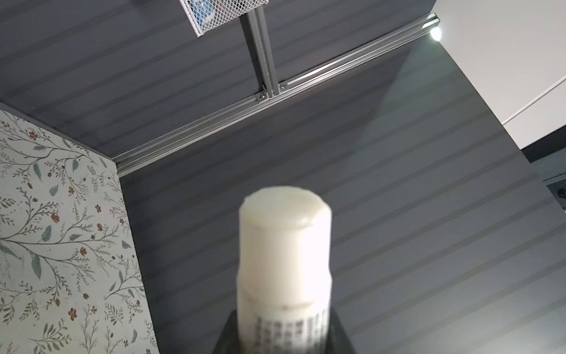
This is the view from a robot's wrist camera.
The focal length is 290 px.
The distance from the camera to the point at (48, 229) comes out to 473 millimeters.
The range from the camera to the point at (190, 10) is 342 millimeters.
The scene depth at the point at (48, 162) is 522 millimeters.
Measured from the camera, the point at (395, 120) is 743 millimeters away.
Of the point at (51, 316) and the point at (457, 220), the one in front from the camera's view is the point at (51, 316).
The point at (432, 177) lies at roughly 697 millimeters from the camera.
